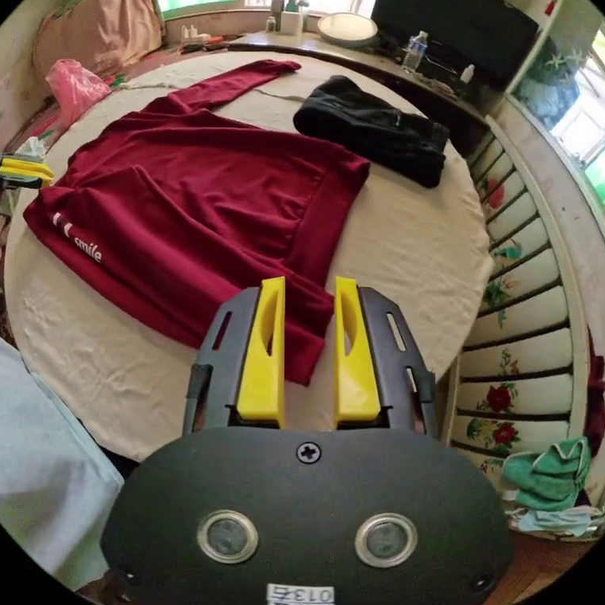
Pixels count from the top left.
Question: Is point (299, 104) less than 0.65 metres from the camera?
Answer: Yes.

Question: Point (221, 203) or point (445, 131): which one is farther away from the camera? Reply in plain English.
Answer: It's point (445, 131).

Question: Between point (489, 367) and point (221, 203), how far is it? Reply in plain English.
Answer: Best guess: 0.883 metres.

Question: Tell me the distance from the camera to point (171, 335). Reply in plain English.
Answer: Roughly 0.234 metres from the viewpoint.

Question: Point (489, 367) or point (142, 304): which one is nearer the camera? Reply in plain English.
Answer: Looks like point (142, 304).

Question: How much distance lies between point (445, 131) and point (171, 335), point to point? Reply in plain English.
Answer: Around 0.661 metres, point to point.

